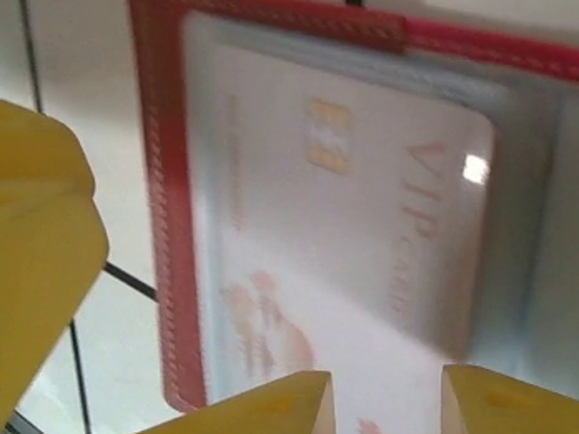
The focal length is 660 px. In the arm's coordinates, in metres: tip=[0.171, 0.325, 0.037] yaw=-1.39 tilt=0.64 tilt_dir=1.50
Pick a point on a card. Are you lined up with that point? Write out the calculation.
Card: at (340, 203)
Going straight down, the gripper lands at: (443, 348)
Offset right in the image ≈ -0.019 m
Offset up in the image ≈ 0.022 m
Image right, in the arm's axes = (cos(yaw), sin(yaw)) = (cos(-1.39), sin(-1.39)) = (0.180, -0.984)
Image up, in the arm's axes = (-sin(yaw), cos(yaw)) = (0.984, 0.180)
Move = offset right × image right + offset up × image up = -0.019 × (0.180, -0.984) + 0.022 × (0.984, 0.180) = (0.018, 0.023) m
Target = tip + move = (0.171, 0.325) + (0.018, 0.023) = (0.189, 0.348) m
Length of the move = √(0.018² + 0.023²) = 0.029 m
Lined up (within 0.02 m)? 0.029 ≥ 0.02, so no
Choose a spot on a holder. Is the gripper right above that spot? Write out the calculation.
Holder: at (157, 170)
Going straight down, the gripper lands at: (443, 348)
Offset right in the image ≈ -0.072 m
Offset up in the image ≈ 0.017 m
Image right, in the arm's axes = (cos(yaw), sin(yaw)) = (cos(-1.39), sin(-1.39)) = (0.180, -0.984)
Image up, in the arm's axes = (-sin(yaw), cos(yaw)) = (0.984, 0.180)
Move = offset right × image right + offset up × image up = -0.072 × (0.180, -0.984) + 0.017 × (0.984, 0.180) = (0.004, 0.074) m
Target = tip + move = (0.171, 0.325) + (0.004, 0.074) = (0.175, 0.399) m
Length of the move = √(0.004² + 0.074²) = 0.074 m
Lined up (within 0.02 m)? 0.074 ≥ 0.02, so no
